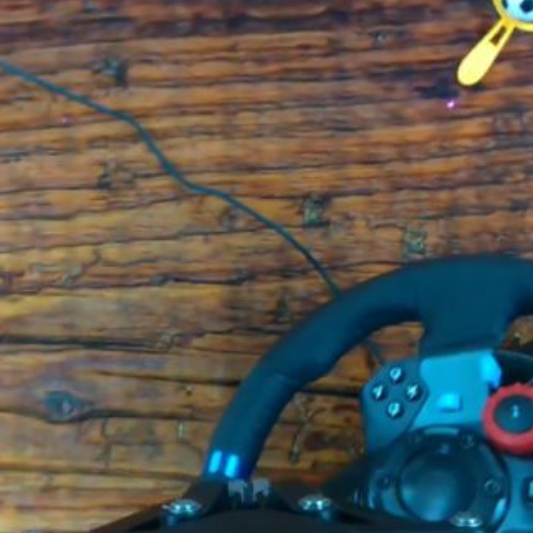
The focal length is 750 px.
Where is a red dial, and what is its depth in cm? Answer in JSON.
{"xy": [518, 408], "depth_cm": 38.0}
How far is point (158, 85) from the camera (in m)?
0.55
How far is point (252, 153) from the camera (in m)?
0.55
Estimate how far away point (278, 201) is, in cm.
54.7
